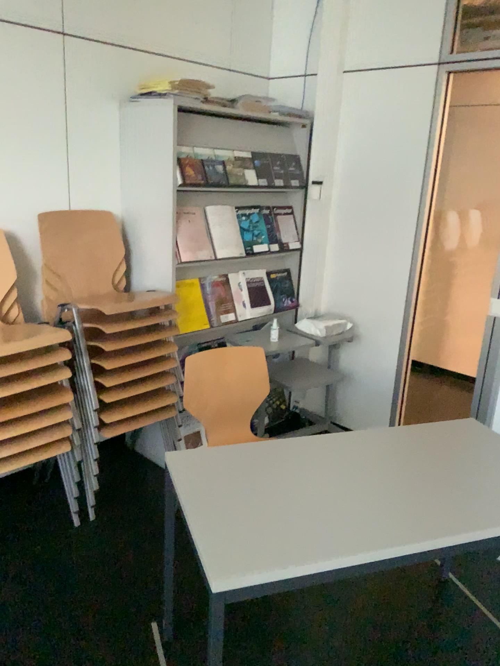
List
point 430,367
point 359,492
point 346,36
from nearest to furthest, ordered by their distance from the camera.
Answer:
point 359,492 → point 346,36 → point 430,367

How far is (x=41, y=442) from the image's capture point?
7.32ft

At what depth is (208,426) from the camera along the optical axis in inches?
98.3

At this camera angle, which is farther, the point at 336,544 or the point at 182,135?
the point at 182,135

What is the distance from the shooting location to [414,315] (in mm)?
3070

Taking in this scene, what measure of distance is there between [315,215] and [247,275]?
0.59 m

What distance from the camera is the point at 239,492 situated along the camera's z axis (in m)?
1.57

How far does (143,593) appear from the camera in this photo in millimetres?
2166

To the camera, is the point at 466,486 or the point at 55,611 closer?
the point at 466,486

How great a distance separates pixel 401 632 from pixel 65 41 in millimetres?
2817

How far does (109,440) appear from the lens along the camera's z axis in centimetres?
309

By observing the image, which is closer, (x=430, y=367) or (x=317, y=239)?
(x=317, y=239)

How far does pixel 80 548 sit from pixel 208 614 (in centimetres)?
131

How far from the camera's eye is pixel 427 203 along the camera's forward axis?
293 centimetres

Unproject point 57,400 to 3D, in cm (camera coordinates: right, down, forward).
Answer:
(-78, 31, 226)

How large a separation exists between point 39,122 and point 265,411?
1699 millimetres

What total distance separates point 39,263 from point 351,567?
6.36 feet

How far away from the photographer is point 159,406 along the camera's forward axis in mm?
2635

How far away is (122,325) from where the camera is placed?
2.42 m

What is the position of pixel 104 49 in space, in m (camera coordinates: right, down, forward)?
(-0.69, -1.32, 2.64)

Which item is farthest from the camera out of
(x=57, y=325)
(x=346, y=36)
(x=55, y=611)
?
(x=346, y=36)

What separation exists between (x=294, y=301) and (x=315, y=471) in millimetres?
1875

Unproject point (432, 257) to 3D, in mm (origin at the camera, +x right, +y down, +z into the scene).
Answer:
(1509, -561, 4559)
